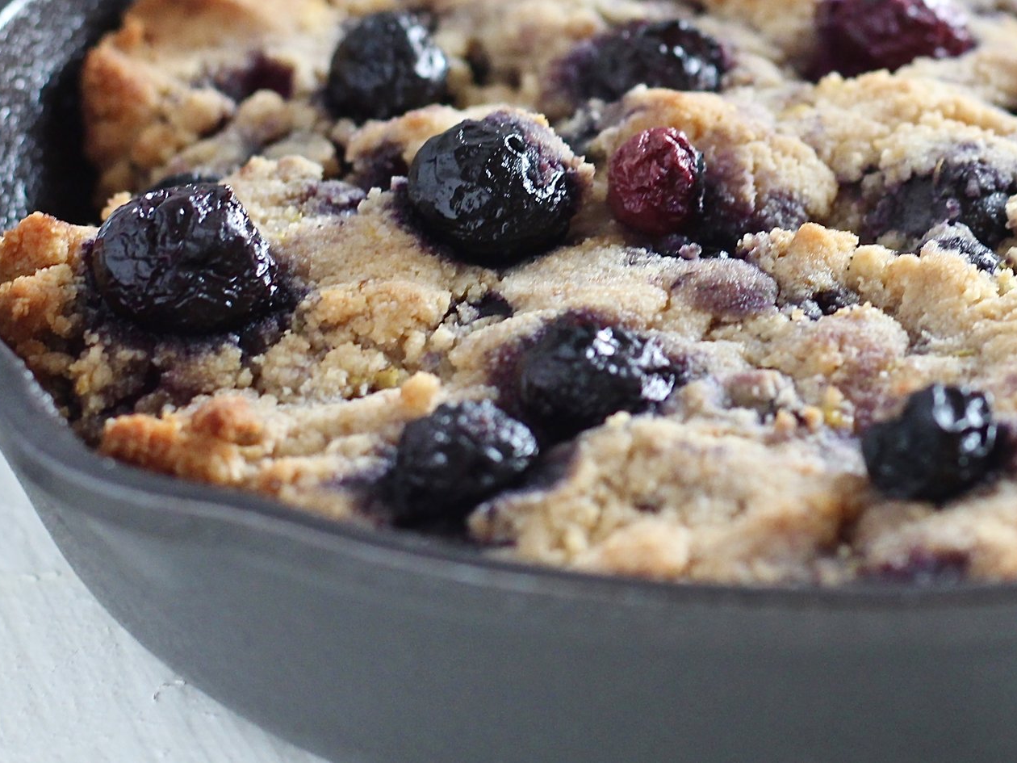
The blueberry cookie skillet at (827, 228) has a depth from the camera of 27 centimeters.
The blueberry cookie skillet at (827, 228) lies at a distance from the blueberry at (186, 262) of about 5 centimeters.
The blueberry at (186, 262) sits 25 centimeters from the camera.
